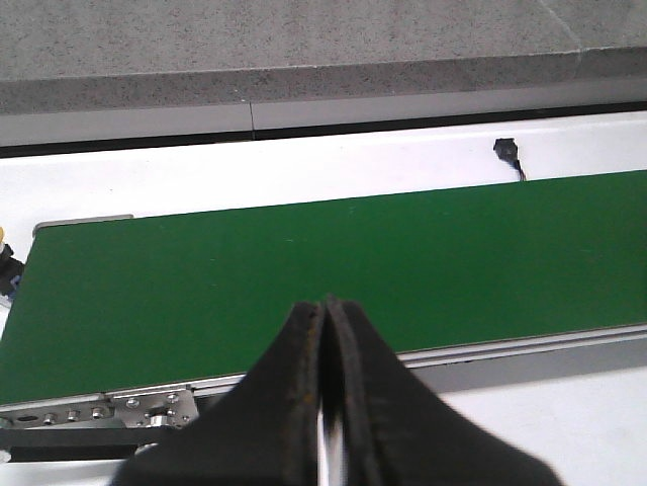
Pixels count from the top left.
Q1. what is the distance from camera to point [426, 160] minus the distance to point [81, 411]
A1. 26.2 cm

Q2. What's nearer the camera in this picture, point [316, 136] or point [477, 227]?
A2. point [477, 227]

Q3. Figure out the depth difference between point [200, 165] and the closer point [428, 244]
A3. 16.4 cm

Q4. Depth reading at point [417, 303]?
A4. 35.8 cm

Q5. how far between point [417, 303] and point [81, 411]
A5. 23.0 cm

